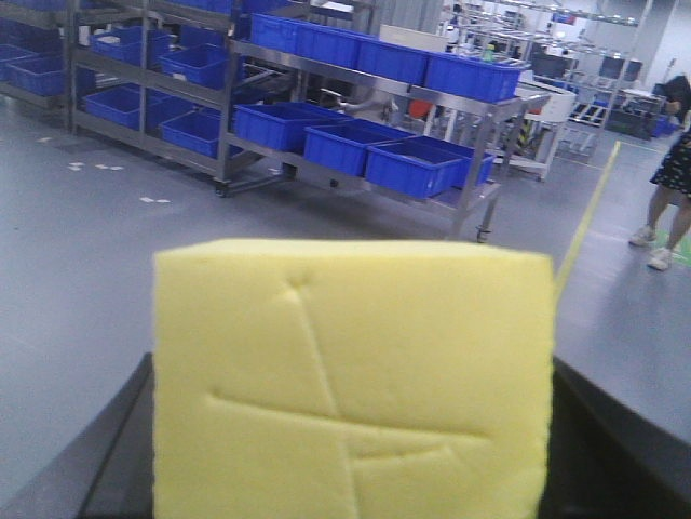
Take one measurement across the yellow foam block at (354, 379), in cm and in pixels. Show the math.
Physical size ≈ 6.0 cm
Endpoints: (155, 378), (550, 381)
Size in the image = √((550 - 155)² + (381 - 378)²) = 395 px
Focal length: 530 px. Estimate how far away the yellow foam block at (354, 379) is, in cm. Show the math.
Depth = focal length · physical size / size in the image = 530 · 6.0 / 395 = 8.1 cm
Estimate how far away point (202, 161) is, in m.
3.01
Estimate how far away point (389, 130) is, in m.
2.92
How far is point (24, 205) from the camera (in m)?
2.51
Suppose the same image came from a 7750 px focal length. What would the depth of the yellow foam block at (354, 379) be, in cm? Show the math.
Depth = focal length · physical size / size in the image = 7750 · 6.0 / 395 = 117.7 cm
